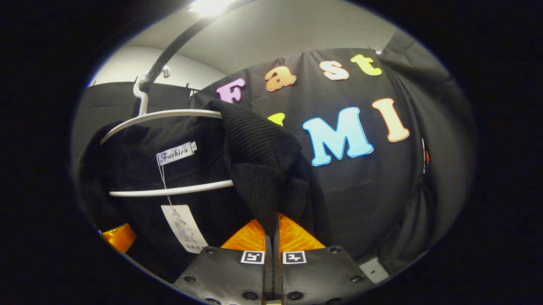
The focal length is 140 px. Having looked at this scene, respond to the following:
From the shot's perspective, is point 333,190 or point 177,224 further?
point 333,190

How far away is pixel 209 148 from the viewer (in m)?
0.13

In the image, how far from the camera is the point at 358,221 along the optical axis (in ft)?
1.91

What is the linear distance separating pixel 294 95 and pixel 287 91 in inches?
2.62

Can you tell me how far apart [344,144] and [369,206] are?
0.43 m

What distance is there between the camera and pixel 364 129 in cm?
60.9

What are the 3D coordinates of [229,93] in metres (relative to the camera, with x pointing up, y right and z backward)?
(0.583, -0.352, -0.977)

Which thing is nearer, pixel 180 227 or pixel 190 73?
pixel 180 227

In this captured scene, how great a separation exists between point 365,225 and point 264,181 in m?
0.84

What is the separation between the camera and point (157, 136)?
12.7cm

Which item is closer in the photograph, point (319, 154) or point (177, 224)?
point (177, 224)

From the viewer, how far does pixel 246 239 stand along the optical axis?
8.3cm

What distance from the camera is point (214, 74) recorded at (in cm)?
209.7

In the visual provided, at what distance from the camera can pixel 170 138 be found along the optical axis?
12.7cm

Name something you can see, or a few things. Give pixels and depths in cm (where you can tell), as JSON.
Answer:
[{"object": "black rail", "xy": [169, 55]}, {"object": "white neck label", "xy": [176, 153], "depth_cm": 12.4}, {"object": "white hanger", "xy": [165, 115]}, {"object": "black ribbed knit garment", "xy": [258, 152], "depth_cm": 11.3}]

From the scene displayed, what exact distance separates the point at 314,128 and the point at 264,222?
713mm

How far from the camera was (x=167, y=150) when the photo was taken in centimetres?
12.2

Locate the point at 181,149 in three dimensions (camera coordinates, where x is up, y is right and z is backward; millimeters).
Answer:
(8, -99, -126)
